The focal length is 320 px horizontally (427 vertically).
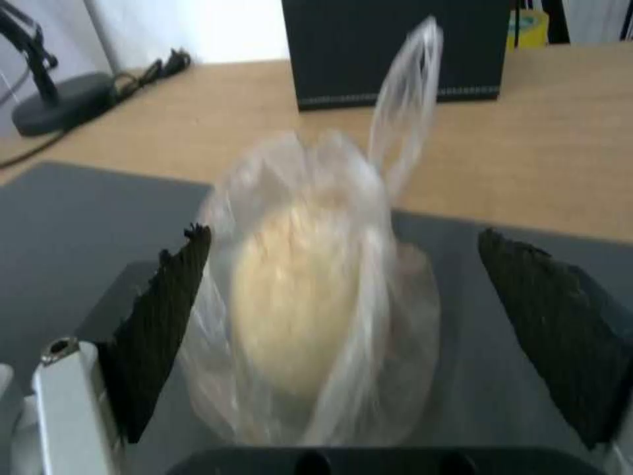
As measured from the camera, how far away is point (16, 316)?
0.752ft

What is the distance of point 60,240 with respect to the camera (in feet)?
0.922

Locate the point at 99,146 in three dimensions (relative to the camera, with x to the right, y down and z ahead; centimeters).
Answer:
(-28.2, -8.9, 41.3)

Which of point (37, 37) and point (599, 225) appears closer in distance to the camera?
point (599, 225)

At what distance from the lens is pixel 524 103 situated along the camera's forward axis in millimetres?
300

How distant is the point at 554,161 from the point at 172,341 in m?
0.274

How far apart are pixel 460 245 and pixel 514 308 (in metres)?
0.103

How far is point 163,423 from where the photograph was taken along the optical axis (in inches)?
6.35

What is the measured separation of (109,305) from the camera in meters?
0.082

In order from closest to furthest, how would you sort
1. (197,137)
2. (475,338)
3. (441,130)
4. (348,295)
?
1. (348,295)
2. (475,338)
3. (441,130)
4. (197,137)

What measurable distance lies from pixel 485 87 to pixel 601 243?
162 millimetres

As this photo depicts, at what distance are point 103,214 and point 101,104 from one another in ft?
0.978

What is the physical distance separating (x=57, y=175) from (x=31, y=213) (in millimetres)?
64

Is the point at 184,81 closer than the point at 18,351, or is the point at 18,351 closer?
the point at 18,351

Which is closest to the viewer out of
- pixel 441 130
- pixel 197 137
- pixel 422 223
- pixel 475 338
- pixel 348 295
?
pixel 348 295

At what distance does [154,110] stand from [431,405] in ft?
1.558

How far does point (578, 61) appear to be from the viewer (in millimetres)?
336

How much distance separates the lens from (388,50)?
0.994ft

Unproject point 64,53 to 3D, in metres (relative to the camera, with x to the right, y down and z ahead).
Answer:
(-0.530, -0.293, 0.671)

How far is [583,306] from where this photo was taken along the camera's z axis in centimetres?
7.9

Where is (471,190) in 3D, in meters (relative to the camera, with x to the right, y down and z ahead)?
(0.114, -0.027, 0.237)

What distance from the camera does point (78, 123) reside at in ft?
1.617

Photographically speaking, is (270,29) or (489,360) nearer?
(489,360)
